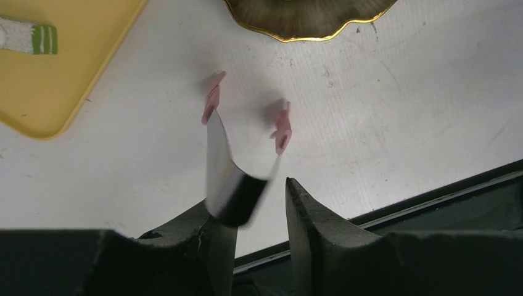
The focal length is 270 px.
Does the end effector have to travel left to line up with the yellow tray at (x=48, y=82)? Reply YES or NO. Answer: YES
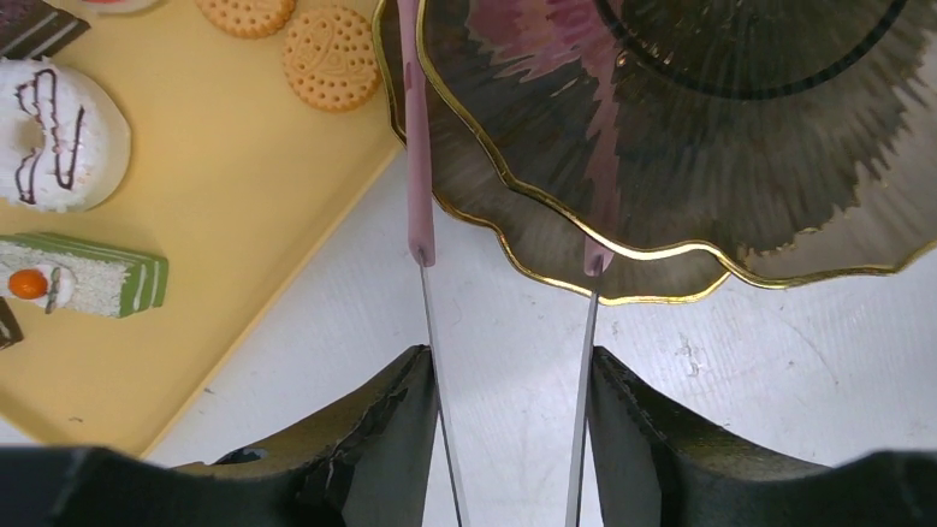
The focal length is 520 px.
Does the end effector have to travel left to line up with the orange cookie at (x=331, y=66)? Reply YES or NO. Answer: YES
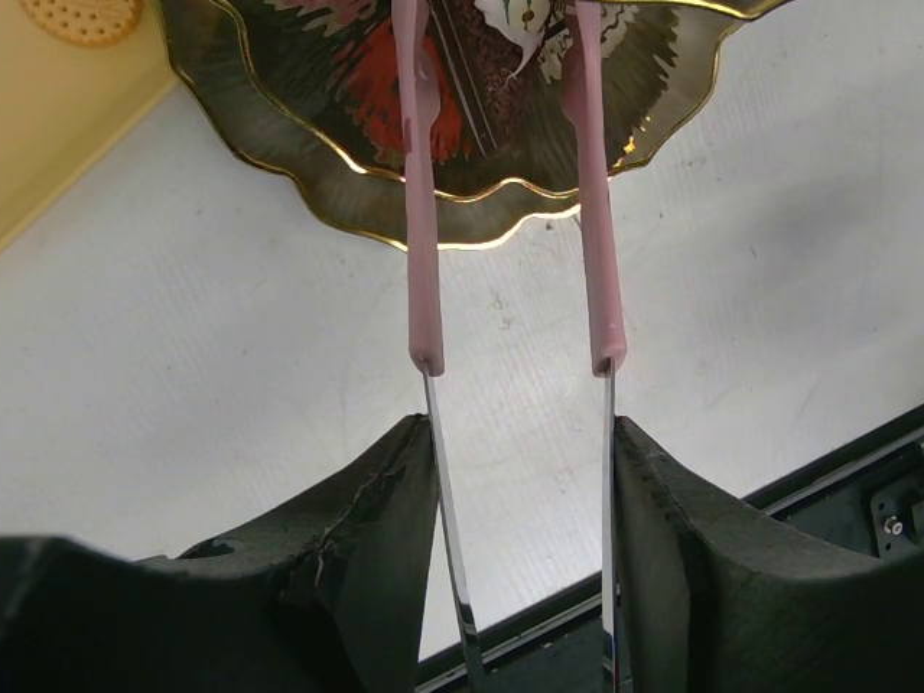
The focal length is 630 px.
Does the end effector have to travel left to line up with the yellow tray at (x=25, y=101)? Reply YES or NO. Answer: YES
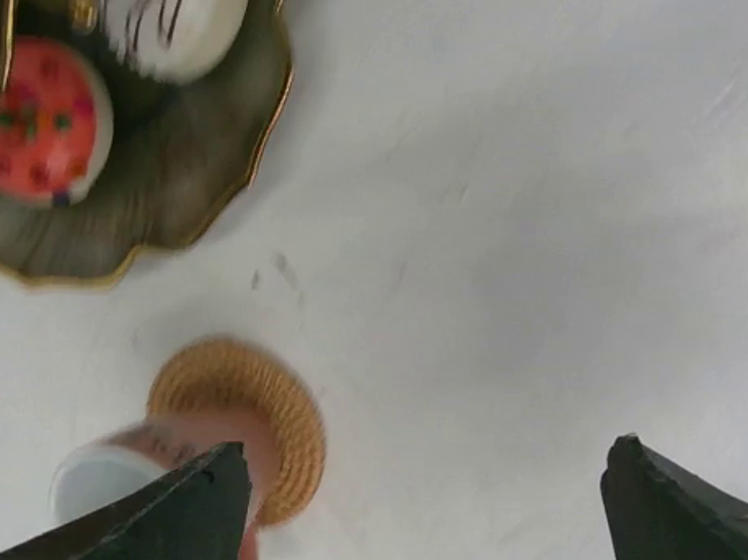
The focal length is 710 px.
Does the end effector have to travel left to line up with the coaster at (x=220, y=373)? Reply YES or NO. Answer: YES
